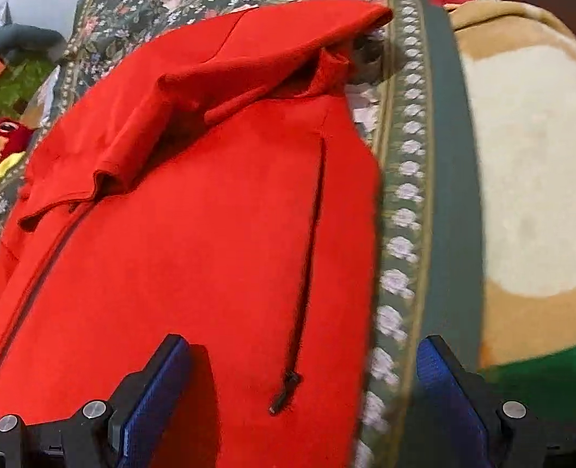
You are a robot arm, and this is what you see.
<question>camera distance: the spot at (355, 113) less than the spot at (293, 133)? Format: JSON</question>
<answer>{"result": false}</answer>
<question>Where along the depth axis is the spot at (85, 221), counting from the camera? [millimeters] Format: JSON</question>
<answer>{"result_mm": 207}</answer>
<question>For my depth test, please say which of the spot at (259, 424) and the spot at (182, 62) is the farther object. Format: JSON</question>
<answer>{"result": "spot at (182, 62)"}</answer>
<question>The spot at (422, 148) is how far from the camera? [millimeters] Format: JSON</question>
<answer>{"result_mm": 181}</answer>
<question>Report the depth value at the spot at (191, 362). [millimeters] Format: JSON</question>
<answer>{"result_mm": 117}</answer>
